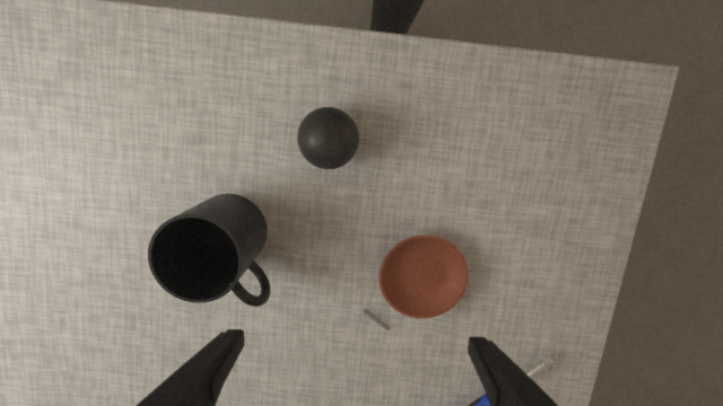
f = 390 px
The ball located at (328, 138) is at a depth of 34.9 cm.
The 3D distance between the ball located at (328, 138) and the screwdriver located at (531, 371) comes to 35.7 cm.
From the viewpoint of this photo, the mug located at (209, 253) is 43.1 cm away.
